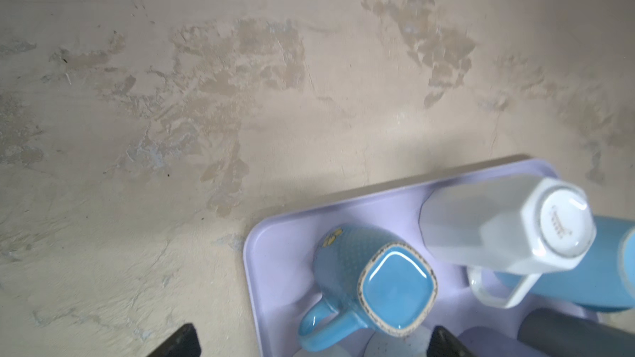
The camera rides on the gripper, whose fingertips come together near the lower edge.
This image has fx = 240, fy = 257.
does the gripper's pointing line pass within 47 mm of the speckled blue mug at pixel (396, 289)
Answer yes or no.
no
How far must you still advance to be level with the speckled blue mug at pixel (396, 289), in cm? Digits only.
5.1
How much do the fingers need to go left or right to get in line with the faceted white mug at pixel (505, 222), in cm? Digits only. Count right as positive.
14.0
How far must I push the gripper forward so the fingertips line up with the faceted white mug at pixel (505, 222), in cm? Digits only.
8.6
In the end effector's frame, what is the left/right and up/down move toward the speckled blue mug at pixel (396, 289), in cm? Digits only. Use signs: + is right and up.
5.3, -2.7
